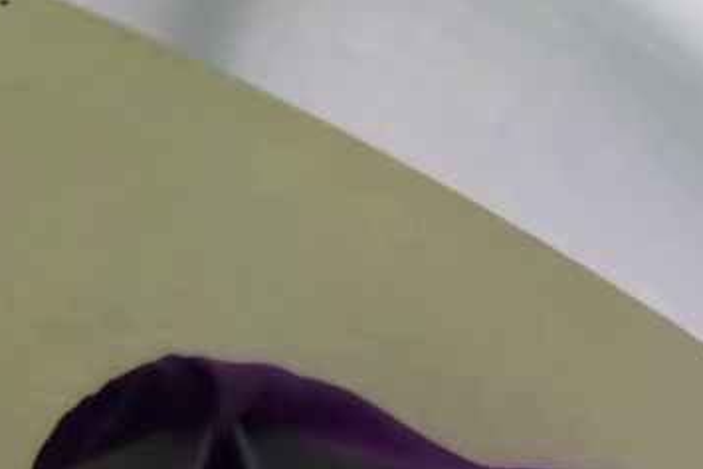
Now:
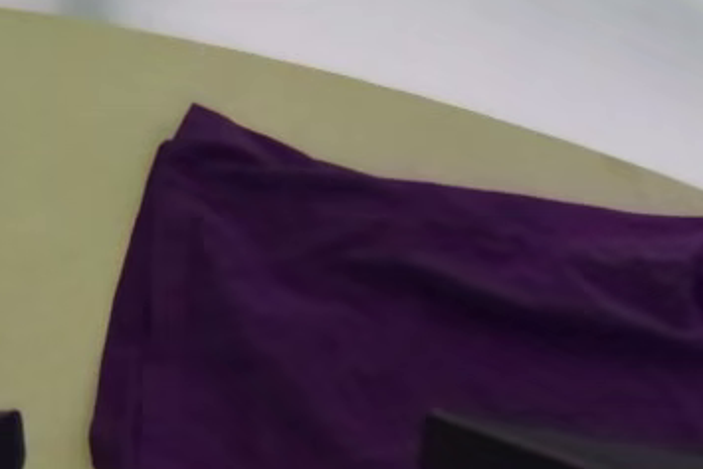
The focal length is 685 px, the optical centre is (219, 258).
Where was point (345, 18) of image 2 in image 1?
[472, 144]
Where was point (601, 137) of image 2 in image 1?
[695, 337]
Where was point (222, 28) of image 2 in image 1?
[334, 121]
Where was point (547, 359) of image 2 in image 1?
out of view
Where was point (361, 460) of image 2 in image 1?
out of view
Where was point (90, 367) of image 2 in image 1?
out of view
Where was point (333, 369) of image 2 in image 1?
out of view
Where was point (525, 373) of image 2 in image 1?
out of view
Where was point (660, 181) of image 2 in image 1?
out of view
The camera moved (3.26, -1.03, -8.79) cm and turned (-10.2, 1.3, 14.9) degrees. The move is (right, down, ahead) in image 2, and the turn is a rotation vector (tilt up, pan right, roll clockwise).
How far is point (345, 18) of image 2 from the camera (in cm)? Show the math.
Match in image 1: (472, 144)
Lens distortion: too large to triangulate
Depth by eye ≈ 55.1 cm
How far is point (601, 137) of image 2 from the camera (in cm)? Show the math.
Match in image 1: (695, 337)
Lens distortion: too large to triangulate
Depth by eye ≈ 61.5 cm
